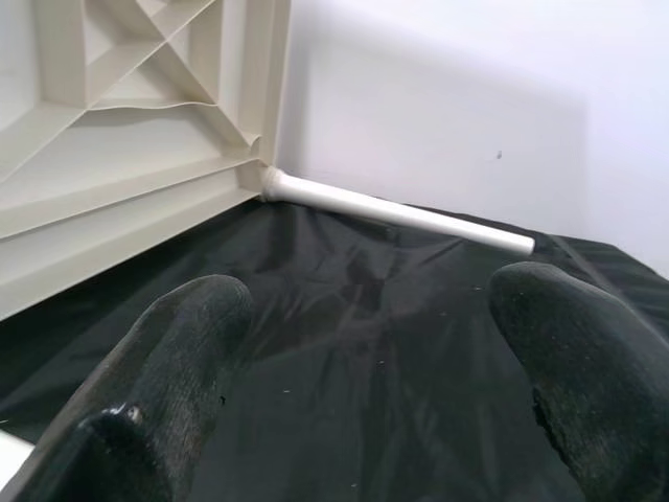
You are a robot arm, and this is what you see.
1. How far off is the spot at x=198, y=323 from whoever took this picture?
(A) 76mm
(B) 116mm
A
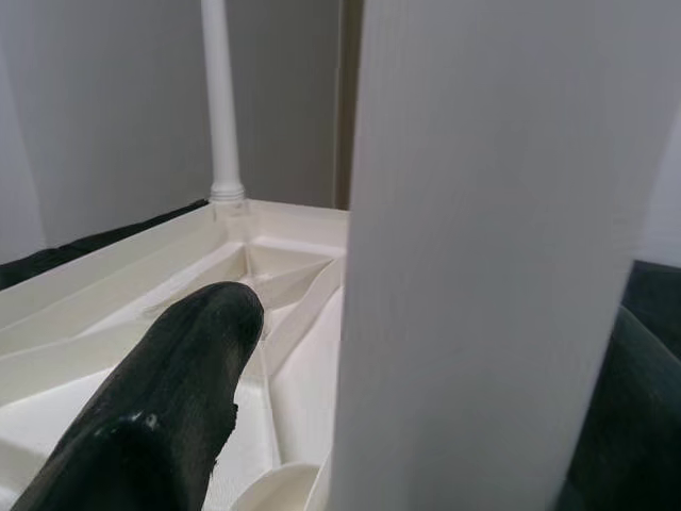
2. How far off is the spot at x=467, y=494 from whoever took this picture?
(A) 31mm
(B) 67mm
B
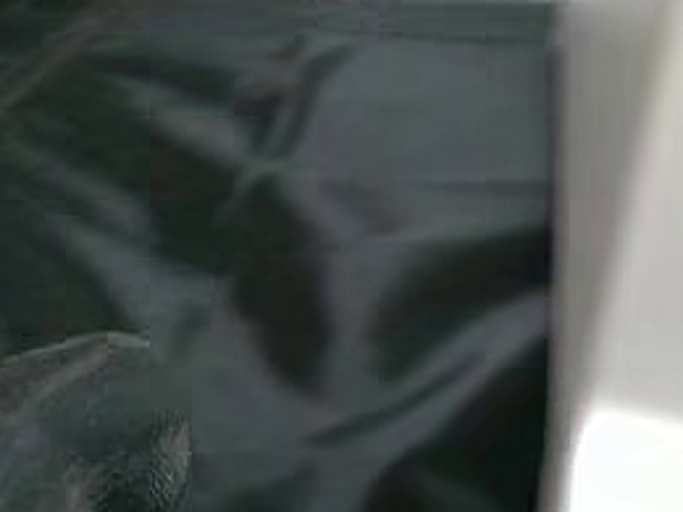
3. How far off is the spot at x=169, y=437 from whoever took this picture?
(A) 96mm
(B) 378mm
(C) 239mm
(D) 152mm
A
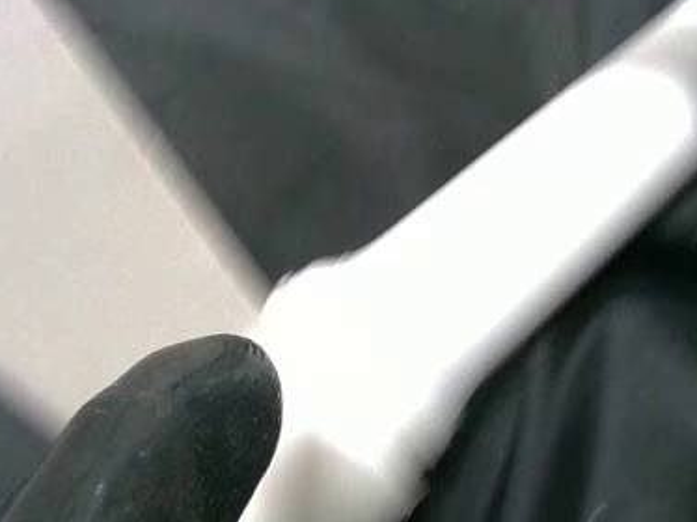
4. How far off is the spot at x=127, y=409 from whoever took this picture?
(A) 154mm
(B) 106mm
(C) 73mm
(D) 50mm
C
